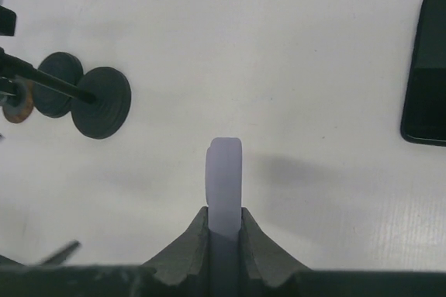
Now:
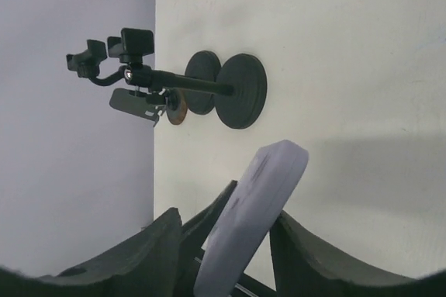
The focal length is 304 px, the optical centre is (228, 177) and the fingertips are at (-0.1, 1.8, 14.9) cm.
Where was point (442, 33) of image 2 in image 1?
[269, 94]
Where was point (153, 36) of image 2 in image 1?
[16, 18]
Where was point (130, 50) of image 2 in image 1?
out of view
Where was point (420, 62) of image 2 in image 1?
[254, 110]
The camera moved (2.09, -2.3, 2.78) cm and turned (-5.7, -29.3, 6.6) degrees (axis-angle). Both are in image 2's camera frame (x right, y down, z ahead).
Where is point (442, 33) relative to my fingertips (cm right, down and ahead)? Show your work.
In image 1: (269, 94)
Lens distortion: small, but the parallax is too slight for a reliable depth
Depth ~ 25.1 cm
Right of the camera ~ 17.9 cm
Down from the camera ~ -12.0 cm
From the fingertips = (right, down, depth) - fingertips = (17.9, -12.0, 25.1) - (-0.1, 1.8, 14.9) = (18.0, -13.8, 10.2) cm
Between the fingers? no
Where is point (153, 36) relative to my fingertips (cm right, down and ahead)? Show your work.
In image 1: (16, 18)
Lens distortion: small, but the parallax is too slight for a reliable depth
Depth ~ 33.8 cm
Right of the camera = (x - centre x) * depth / focal length = (153 - 228) * 33.8 / 304 = -8.3 cm
Down from the camera = (y - centre y) * depth / focal length = (36 - 177) * 33.8 / 304 = -15.7 cm
From the fingertips = (right, down, depth) - fingertips = (-8.3, -15.7, 33.8) - (-0.1, 1.8, 14.9) = (-8.2, -17.5, 18.9) cm
Between the fingers? no
